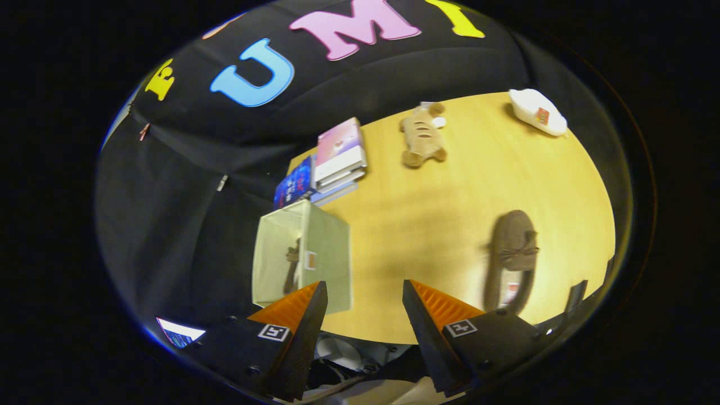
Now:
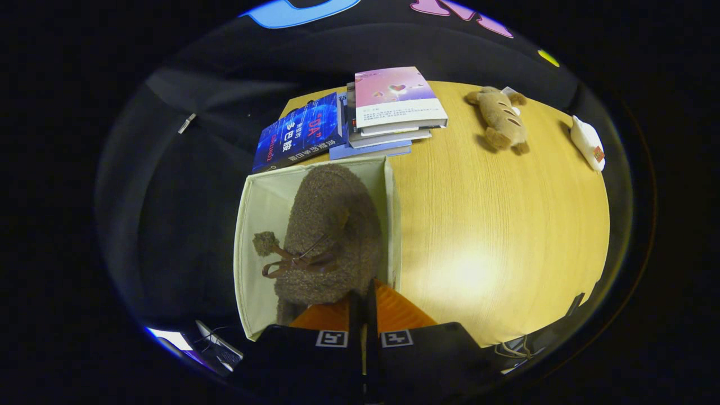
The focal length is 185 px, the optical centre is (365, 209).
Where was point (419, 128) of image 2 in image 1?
[351, 171]
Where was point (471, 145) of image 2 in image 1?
[399, 168]
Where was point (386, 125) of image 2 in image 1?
[330, 176]
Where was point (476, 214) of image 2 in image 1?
[401, 221]
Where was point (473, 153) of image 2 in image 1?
[400, 174]
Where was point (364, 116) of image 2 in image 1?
[318, 172]
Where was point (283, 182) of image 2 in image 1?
[282, 219]
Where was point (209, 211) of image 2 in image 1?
[249, 247]
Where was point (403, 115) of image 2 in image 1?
[337, 167]
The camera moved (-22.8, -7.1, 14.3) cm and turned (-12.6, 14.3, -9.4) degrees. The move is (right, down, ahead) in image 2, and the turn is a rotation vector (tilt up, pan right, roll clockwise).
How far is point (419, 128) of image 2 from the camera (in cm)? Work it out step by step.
Match in image 1: (351, 171)
Lens distortion: too large to triangulate
Depth ≈ 29.4 cm
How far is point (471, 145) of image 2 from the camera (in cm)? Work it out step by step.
Match in image 1: (399, 168)
Lens distortion: too large to triangulate
Depth ≈ 33.3 cm
